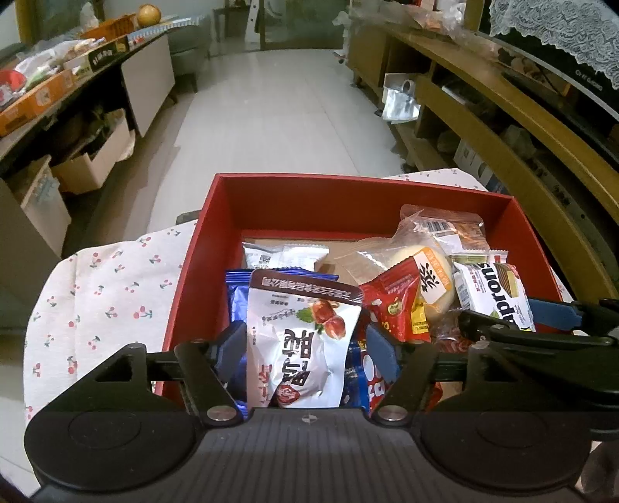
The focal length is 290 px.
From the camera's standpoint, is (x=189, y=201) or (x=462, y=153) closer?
(x=462, y=153)

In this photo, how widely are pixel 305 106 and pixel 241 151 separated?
0.43m

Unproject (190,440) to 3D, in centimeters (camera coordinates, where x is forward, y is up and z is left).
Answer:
(4.8, -3.7, 2.5)

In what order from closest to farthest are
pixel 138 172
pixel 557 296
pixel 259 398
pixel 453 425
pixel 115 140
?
pixel 453 425
pixel 259 398
pixel 557 296
pixel 115 140
pixel 138 172

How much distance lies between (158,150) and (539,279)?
43.07 inches

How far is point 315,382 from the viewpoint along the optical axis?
151 millimetres

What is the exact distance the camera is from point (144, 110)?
29.77 inches

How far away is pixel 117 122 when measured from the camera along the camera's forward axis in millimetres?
600

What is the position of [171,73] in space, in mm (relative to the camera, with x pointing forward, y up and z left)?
(1003, 853, 633)

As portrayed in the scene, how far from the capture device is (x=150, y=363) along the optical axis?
86 millimetres

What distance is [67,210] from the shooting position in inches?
20.02

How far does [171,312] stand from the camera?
0.496 ft

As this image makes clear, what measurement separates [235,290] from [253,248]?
5.7 cm

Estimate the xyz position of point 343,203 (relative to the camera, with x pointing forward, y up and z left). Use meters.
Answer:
(0.247, 0.050, -0.029)

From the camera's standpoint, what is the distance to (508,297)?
16.9 centimetres

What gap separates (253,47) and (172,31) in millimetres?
1301

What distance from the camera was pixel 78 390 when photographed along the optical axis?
0.05m

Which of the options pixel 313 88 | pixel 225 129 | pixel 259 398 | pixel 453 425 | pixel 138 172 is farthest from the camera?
pixel 313 88

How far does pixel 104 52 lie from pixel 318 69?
4.433 feet

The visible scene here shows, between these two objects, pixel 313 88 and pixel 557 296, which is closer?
pixel 557 296

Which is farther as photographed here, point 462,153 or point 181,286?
point 462,153

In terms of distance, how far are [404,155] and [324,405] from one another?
880 mm

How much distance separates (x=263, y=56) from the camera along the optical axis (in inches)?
67.18
